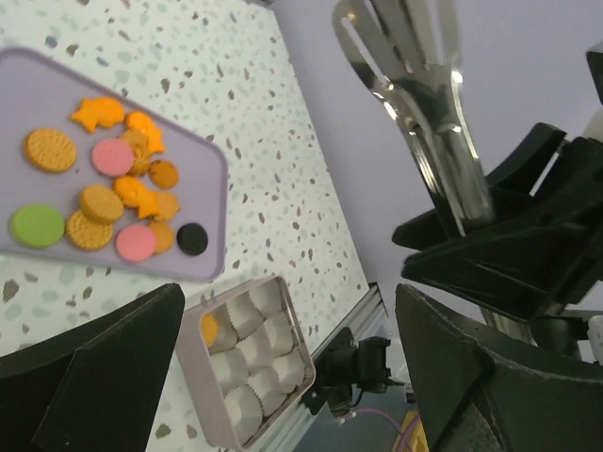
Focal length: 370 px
Q: From the camera's view, which side of the gripper, left or right, is the same side the black cookie is on? Return JSON.
A: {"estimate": "left"}
Q: To slide the black cookie to the nearest side edge of the photo, which way should it move, right or left? Return JSON.
A: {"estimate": "left"}
